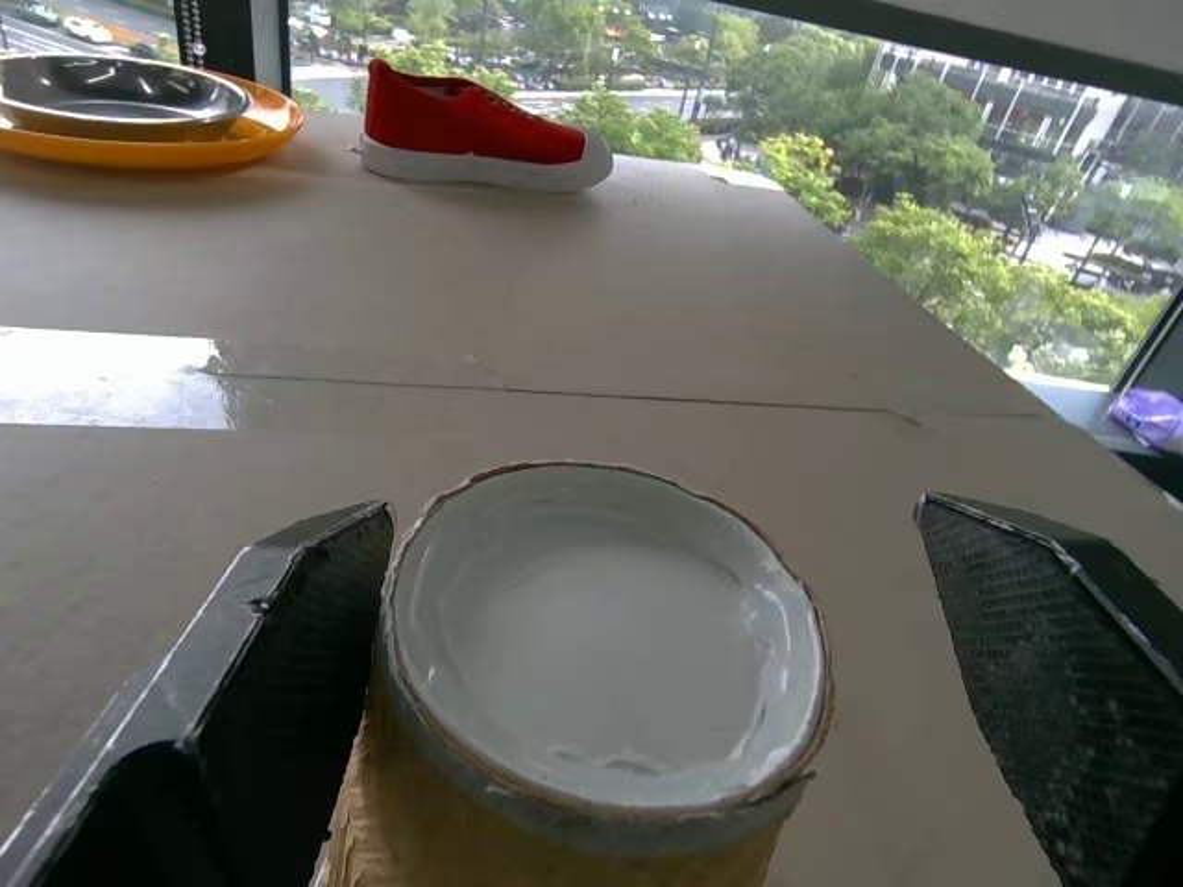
depth to the red shoe at (503,152) (inches) ... 20.9
depth order the ribbed yellow-tan paper cup at (440,808) vs the steel bowl at (84,97) - farther ... steel bowl
breadth of the red shoe at (503,152) (inches) ... 2.4
the red shoe at (503,152) major axis length (inches) ... 6.9
Euclidean distance the steel bowl at (84,97) to the ribbed yellow-tan paper cup at (440,808) (inches) ... 22.9
